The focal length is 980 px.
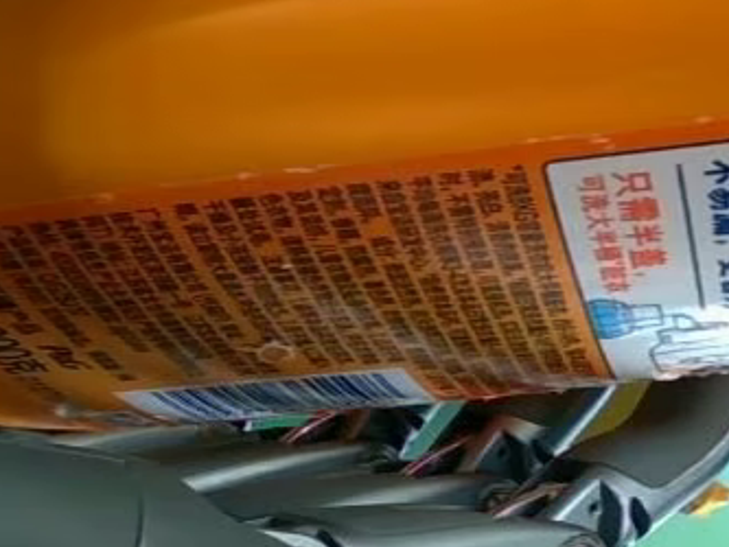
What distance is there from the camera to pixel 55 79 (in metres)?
0.103

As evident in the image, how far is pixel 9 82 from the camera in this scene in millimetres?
105

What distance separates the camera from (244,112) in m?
0.099

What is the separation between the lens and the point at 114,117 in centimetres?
10.2

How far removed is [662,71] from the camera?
0.088 metres

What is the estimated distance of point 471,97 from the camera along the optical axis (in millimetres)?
93

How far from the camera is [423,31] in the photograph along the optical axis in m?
0.093
